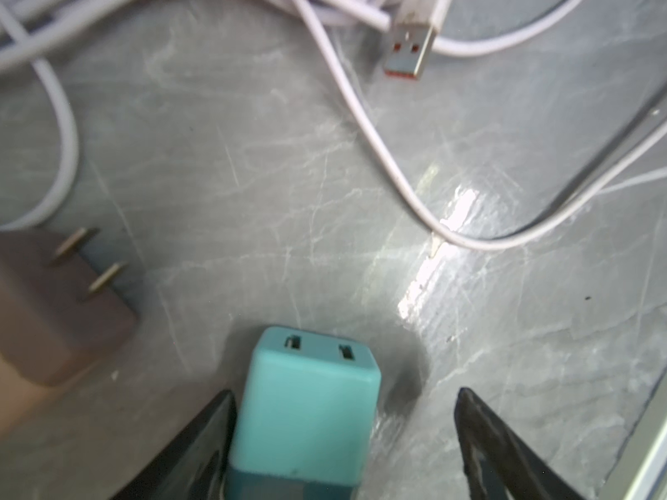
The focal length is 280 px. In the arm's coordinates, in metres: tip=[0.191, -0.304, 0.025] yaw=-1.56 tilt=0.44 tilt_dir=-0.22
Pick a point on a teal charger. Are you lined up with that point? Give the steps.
Teal charger: at (307, 413)
Going straight down, the gripper lands at: (347, 403)
Offset right in the image ~ -0.013 m
Offset up in the image ~ 0.007 m (measured parallel to the ground, though from here the point appears below the landing spot)
Image right, in the arm's axes = (cos(yaw), sin(yaw)) = (cos(-1.56), sin(-1.56)) = (0.011, -1.000)
Image up, in the arm's axes = (-sin(yaw), cos(yaw)) = (1.000, 0.011)
Move = offset right * image right + offset up * image up = -0.013 * (0.011, -1.000) + 0.007 * (1.000, 0.011) = (0.007, 0.013) m
Target = tip + move = (0.191, -0.304) + (0.007, 0.013) = (0.198, -0.291) m
Length of the move = sqrt(0.007**2 + 0.013**2) = 0.015 m
Lined up (within 0.02 m)? 0.015 < 0.02, so yes
